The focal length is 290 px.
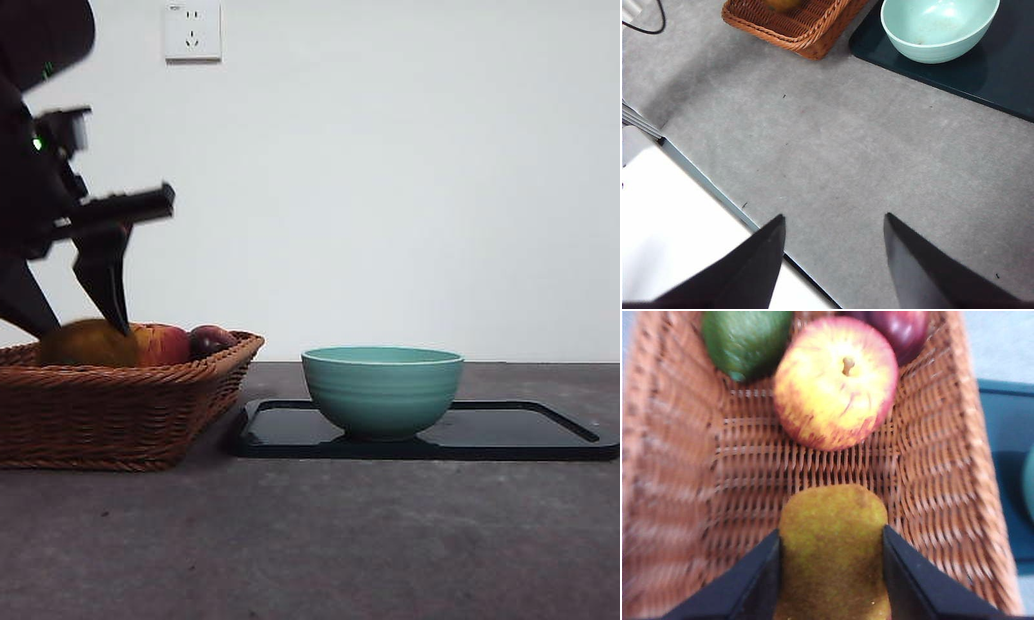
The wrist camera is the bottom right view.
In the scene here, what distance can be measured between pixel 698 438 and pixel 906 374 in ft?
0.516

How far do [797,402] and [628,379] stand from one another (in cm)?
8.5

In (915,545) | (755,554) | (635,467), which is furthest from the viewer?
(915,545)

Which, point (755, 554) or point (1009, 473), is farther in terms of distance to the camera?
point (1009, 473)

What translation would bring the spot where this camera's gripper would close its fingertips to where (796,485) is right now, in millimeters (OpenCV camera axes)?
(-25, -16, 73)

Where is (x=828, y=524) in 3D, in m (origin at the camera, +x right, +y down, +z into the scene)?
(-0.002, 0.021, 0.106)

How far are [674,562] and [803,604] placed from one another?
0.089 metres

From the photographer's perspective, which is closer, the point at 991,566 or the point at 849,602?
the point at 849,602

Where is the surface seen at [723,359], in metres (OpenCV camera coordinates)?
(-0.068, -0.065, 0.181)

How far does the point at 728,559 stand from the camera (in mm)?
175

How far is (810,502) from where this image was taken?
0.113m

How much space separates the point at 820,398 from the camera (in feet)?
0.495

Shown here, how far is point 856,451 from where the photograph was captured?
0.215m

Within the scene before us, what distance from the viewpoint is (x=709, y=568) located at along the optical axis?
0.566 feet

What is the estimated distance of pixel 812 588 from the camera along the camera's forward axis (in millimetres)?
103

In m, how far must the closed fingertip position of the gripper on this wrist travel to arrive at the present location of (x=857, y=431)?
0.065

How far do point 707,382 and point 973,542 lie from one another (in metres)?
0.189

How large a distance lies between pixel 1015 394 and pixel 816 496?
0.250 m

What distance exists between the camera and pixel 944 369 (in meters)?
0.198

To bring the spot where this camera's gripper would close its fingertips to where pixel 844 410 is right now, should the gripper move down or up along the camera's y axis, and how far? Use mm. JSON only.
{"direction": "up", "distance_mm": 59}

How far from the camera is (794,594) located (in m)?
0.106

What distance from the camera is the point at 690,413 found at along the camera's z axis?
17.5cm

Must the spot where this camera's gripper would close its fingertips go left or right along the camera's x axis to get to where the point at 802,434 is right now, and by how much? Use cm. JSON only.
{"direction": "left", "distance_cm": 1.9}

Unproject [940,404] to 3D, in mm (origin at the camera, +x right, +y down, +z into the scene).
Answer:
(72, -41, 196)

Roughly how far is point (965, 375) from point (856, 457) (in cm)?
8.9

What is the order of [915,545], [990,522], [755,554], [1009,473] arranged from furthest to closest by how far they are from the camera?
1. [1009,473]
2. [915,545]
3. [990,522]
4. [755,554]

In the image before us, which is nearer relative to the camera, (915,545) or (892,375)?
(892,375)
